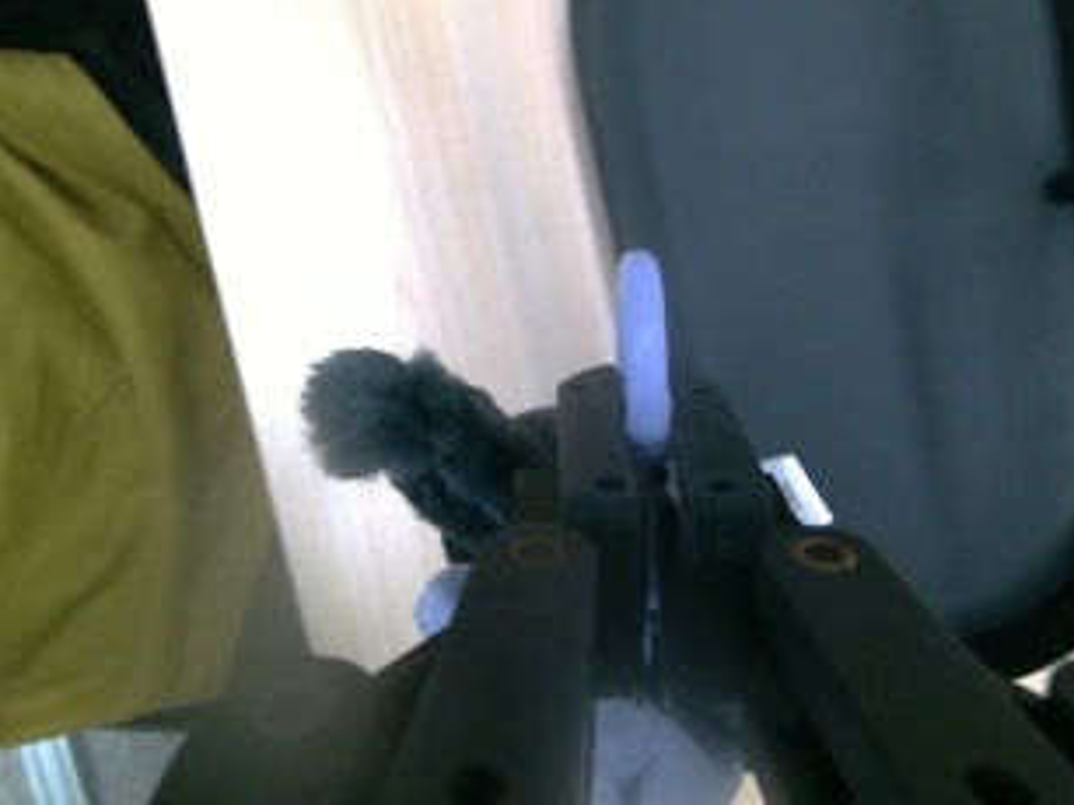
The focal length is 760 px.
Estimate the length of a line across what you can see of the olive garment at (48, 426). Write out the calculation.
Actual size ~ 33.9 cm
Edges: (48, 57), (48, 736)
Size in pixels = 736 - 57 = 679 px
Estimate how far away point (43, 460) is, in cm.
33.3
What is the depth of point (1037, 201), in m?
0.242
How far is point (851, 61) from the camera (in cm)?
24.5
